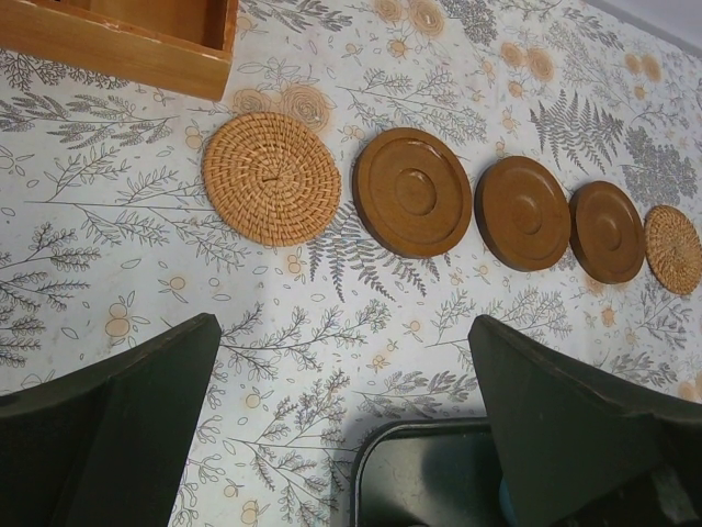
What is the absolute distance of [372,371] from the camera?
31.4 centimetres

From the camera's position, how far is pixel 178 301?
26.8 cm

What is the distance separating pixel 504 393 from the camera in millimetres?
119

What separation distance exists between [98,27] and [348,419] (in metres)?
0.283

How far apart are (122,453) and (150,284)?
0.635 ft

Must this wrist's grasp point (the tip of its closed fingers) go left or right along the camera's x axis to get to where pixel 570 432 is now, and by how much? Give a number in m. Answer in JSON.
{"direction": "right", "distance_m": 0.047}

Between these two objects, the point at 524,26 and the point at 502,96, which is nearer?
the point at 502,96

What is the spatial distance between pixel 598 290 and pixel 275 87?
1.201ft

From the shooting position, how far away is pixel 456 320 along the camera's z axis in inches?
13.93

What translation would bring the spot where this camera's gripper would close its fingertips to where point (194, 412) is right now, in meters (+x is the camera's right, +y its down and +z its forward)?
(-0.044, 0.024, -0.022)

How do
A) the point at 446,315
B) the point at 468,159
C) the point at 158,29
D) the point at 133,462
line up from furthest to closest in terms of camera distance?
the point at 468,159
the point at 446,315
the point at 158,29
the point at 133,462

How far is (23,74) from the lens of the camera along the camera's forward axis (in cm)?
25.3

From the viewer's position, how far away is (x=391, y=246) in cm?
33.2

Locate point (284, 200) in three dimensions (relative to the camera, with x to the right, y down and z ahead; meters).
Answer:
(-0.049, -0.049, 0.303)

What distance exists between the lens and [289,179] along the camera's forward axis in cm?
30.7

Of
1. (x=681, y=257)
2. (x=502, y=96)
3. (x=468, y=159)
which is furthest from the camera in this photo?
(x=681, y=257)

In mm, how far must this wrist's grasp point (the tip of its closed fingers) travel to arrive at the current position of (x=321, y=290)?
161

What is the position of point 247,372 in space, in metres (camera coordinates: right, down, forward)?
(-0.069, 0.067, 0.278)

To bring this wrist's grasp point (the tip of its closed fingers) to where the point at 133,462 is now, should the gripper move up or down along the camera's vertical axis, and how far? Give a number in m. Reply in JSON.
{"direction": "down", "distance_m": 0.023}

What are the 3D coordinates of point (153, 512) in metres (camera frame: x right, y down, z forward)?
(-0.048, 0.058, 0.101)

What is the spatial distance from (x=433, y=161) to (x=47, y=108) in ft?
0.899

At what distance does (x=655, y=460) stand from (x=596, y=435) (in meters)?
0.015

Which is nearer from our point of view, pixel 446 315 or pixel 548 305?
pixel 446 315

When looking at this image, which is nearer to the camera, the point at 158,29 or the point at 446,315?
the point at 158,29

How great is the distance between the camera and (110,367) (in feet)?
0.312

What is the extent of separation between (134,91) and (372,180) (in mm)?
174

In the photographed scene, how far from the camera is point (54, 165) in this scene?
0.825 feet
